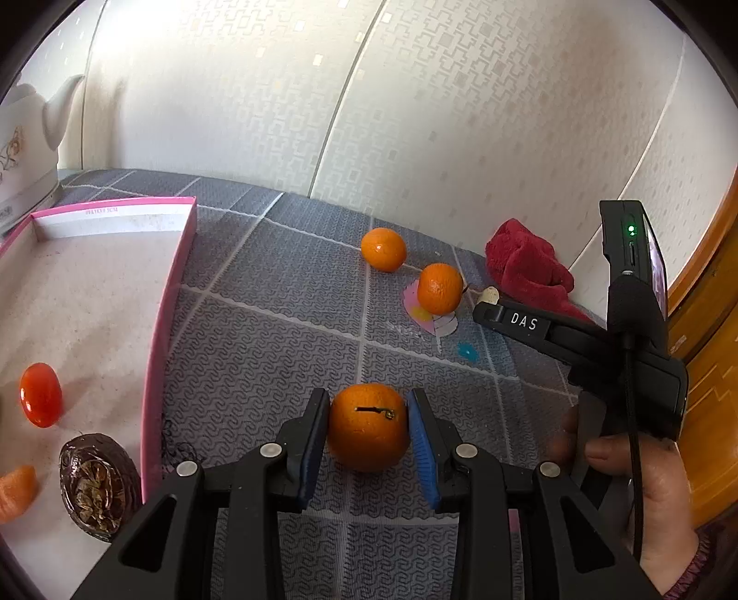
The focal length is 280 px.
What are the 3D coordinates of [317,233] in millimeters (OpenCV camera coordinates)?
(-45, -81, 249)

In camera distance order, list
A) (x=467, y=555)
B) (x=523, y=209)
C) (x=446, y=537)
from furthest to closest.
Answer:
(x=523, y=209)
(x=446, y=537)
(x=467, y=555)

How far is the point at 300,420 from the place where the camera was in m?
0.095

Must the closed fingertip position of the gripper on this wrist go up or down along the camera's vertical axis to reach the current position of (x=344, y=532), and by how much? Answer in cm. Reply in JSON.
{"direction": "down", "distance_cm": 5.6}

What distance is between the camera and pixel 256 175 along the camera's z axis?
0.280 m

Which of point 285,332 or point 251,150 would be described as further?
point 251,150

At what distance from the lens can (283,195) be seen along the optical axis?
10.84 inches

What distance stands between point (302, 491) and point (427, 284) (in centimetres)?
16.9

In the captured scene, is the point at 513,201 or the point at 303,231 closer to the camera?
the point at 303,231

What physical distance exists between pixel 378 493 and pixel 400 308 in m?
0.136

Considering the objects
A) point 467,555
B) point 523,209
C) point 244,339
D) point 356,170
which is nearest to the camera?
point 467,555

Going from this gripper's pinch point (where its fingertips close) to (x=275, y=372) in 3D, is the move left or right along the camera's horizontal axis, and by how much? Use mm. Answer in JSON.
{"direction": "left", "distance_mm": 48}

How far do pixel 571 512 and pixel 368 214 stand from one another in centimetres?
33.2

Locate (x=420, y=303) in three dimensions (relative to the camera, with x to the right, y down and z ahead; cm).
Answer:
(4.2, -1.4, 21.8)

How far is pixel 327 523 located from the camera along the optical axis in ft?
0.326

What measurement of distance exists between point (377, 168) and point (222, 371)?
26.0 cm

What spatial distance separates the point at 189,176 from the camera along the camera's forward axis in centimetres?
25.1

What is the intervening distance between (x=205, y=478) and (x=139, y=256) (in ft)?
0.572

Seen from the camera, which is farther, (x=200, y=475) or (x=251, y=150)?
(x=251, y=150)

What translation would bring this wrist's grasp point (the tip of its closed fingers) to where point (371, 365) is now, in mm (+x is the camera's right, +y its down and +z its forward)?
(3, -9, 37)

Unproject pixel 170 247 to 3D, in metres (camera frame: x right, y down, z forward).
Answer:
(-0.147, -0.056, 0.170)

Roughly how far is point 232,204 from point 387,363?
0.209m

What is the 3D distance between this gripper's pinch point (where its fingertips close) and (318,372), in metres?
0.035

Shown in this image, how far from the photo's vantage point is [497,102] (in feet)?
0.696

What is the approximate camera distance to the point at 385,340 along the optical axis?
0.612 feet

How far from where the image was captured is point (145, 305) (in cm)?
13.3

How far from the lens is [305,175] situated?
286 mm
